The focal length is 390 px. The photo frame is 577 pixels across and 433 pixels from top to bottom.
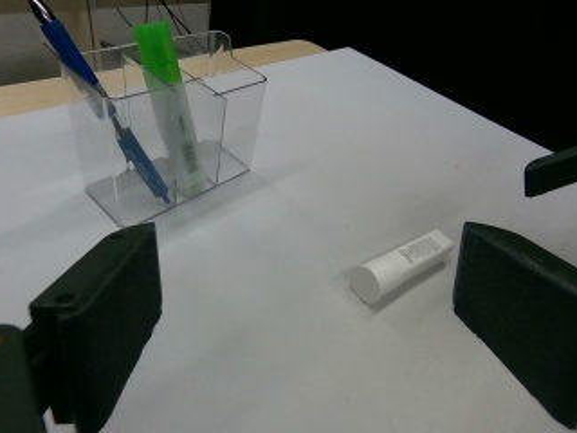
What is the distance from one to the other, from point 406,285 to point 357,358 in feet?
0.248

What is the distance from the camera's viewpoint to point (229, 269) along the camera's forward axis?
10.40 inches

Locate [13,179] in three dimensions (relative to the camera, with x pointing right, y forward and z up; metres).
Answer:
(-0.205, 0.284, 0.028)

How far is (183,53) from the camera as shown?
0.940 ft

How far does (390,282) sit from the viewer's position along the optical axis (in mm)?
259

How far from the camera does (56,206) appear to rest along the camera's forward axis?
27.3 cm

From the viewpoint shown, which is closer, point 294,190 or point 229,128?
point 229,128

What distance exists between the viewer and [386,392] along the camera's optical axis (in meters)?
0.223

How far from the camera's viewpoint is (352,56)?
612mm

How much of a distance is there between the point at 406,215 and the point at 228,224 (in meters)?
0.159

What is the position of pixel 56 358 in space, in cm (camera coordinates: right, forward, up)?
(-3.8, 6.3, -2.3)

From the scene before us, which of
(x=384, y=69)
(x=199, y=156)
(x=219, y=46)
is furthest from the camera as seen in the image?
(x=384, y=69)

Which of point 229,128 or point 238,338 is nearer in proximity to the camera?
point 238,338

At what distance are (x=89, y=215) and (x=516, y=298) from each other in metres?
0.271

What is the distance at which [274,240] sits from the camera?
11.52 inches

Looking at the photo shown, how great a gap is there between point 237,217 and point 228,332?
10.0 centimetres

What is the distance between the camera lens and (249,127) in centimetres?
30.8

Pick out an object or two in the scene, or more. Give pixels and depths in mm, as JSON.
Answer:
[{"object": "organizer", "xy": [242, 112], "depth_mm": 290}, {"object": "tube", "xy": [401, 264], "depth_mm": 268}]
